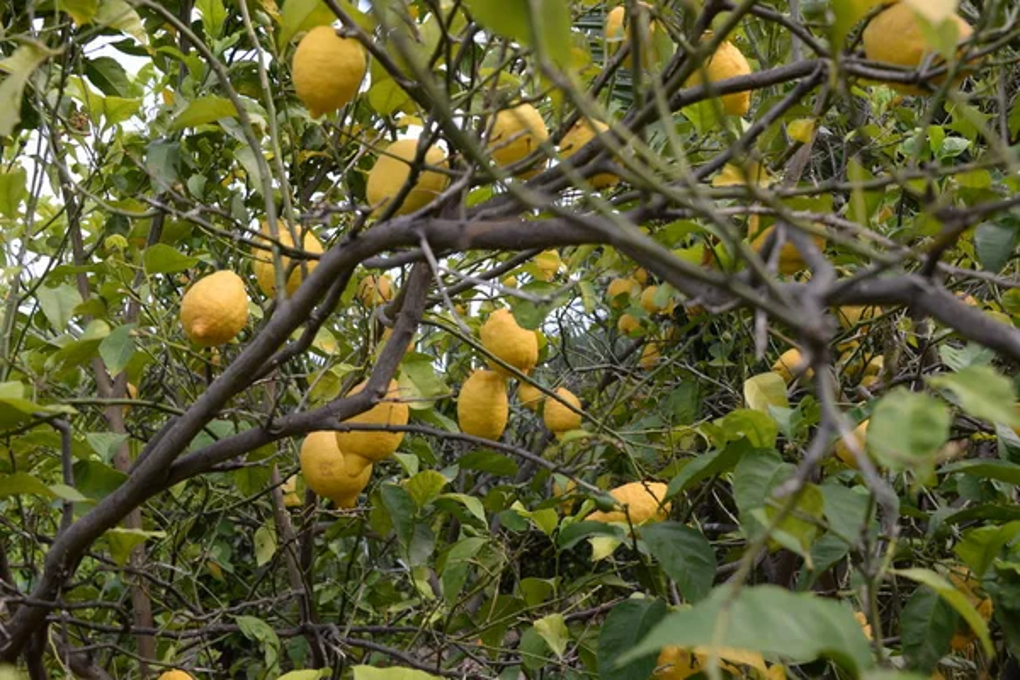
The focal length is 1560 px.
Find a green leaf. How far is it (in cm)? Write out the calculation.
Location: (765, 628)
Edges: (655, 626), (862, 631)
Size in pixels = sqrt((862 - 655)^2 + (631 - 626)^2) = 207 px
Physical size: about 10.8 cm
Depth = focal length * physical size / size in pixels = 1560 * 10.8 / 207 = 81.4 cm
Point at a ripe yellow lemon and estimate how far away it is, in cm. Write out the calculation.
Location: (327, 70)
Edges: (318, 116), (334, 29)
Size in pixels = sqrt((334 - 318)^2 + (116 - 29)^2) = 88 px
Physical size: about 8.0 cm
Depth = focal length * physical size / size in pixels = 1560 * 8.0 / 88 = 141.8 cm
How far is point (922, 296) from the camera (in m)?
0.979
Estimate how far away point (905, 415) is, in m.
0.875
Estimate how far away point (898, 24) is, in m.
1.250
